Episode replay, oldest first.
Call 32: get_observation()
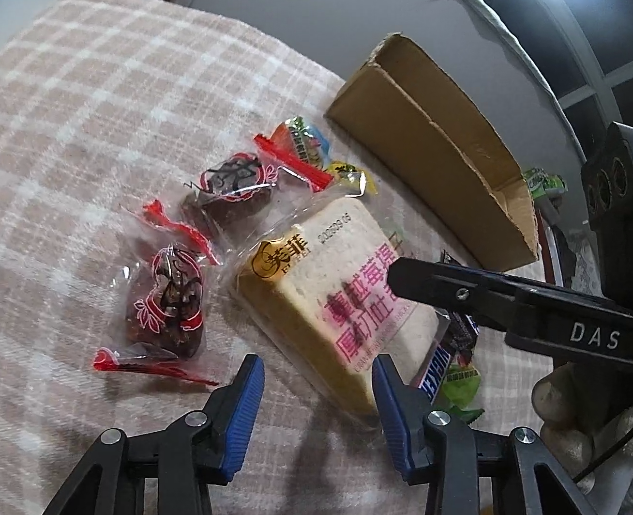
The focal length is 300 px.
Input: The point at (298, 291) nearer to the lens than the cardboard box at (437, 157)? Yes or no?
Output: Yes
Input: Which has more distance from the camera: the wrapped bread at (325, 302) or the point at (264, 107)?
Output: The point at (264, 107)
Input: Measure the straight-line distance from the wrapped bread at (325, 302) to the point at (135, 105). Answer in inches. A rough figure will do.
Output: About 7 inches
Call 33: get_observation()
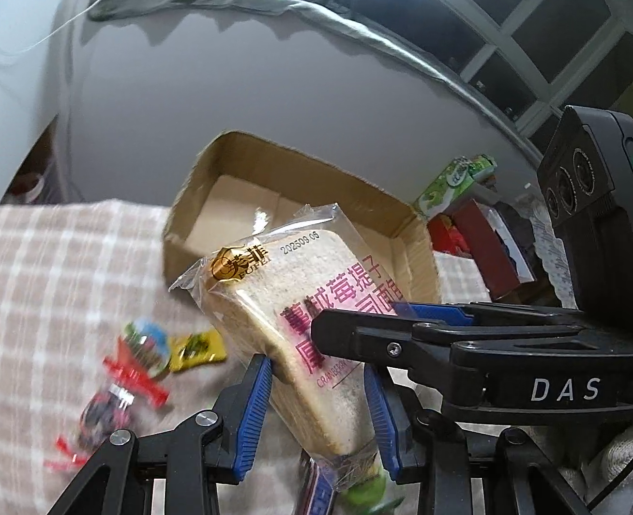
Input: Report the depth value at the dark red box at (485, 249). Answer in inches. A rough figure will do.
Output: About 31 inches
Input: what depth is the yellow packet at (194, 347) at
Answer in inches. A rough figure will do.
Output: About 8 inches
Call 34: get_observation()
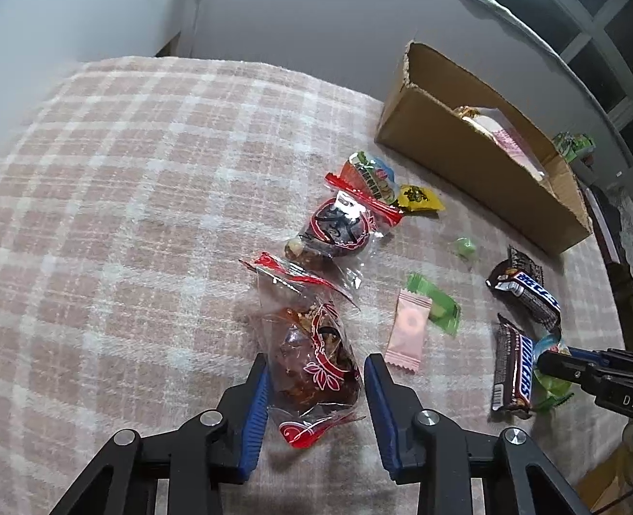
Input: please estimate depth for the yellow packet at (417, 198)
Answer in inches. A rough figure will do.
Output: About 8 inches
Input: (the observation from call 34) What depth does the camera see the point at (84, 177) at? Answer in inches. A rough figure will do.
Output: About 6 inches
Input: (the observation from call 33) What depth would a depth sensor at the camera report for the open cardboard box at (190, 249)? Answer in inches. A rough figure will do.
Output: About 7 inches
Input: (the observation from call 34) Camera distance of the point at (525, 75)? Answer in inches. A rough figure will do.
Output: About 21 inches
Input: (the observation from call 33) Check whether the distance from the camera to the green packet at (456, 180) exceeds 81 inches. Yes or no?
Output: No
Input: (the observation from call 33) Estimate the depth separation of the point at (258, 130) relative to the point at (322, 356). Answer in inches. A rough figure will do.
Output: About 21 inches
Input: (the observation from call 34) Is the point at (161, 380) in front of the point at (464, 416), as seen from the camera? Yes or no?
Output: Yes
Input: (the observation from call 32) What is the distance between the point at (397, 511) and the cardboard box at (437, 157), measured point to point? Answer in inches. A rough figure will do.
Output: About 11 inches
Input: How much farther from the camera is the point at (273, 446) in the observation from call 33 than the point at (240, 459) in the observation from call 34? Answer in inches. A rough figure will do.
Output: 5 inches
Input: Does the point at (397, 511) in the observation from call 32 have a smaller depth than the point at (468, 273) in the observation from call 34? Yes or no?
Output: Yes
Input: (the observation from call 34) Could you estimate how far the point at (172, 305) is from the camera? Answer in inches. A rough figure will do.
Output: About 5 inches
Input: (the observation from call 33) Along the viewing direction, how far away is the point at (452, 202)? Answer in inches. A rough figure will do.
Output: About 34 inches
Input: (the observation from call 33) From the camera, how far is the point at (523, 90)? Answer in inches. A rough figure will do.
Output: About 54 inches
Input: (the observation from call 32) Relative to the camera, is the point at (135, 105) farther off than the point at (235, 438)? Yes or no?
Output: Yes
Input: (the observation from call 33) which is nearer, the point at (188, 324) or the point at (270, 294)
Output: The point at (270, 294)
